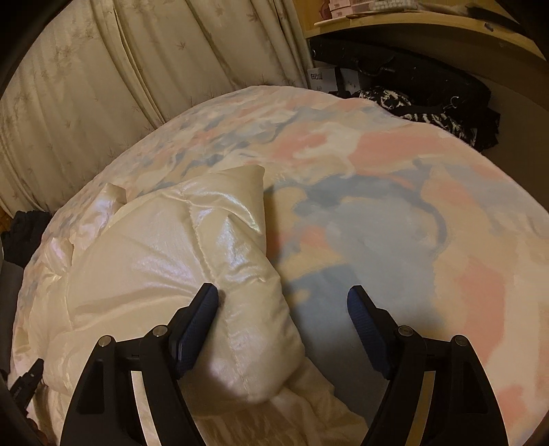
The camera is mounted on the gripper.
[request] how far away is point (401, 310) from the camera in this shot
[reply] Roughly 5.8in.
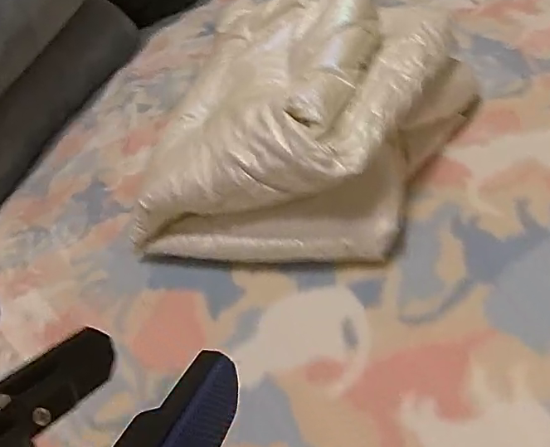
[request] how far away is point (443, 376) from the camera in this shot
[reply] Roughly 17.1in.
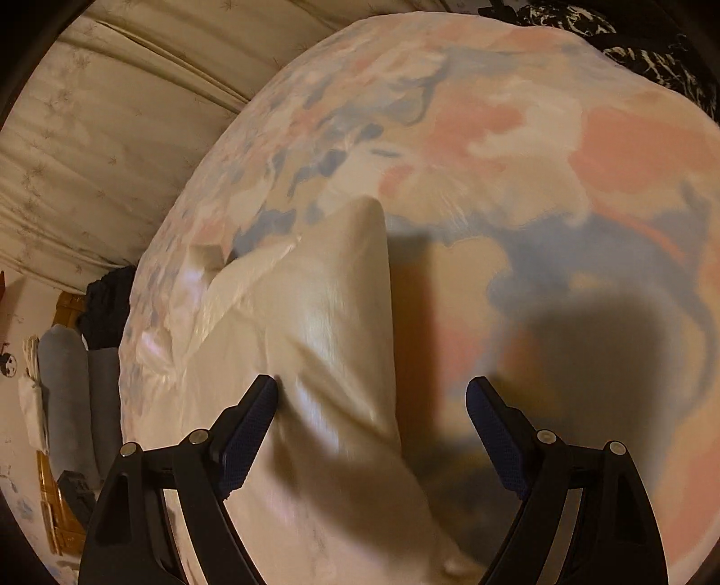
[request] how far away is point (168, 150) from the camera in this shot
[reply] Roughly 36.6in.
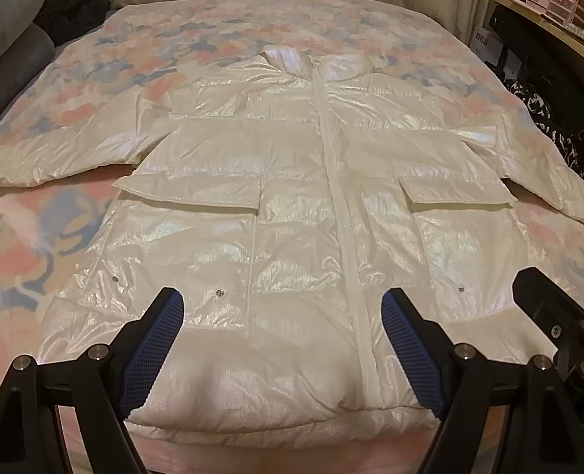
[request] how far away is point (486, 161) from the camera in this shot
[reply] Roughly 18.2in.
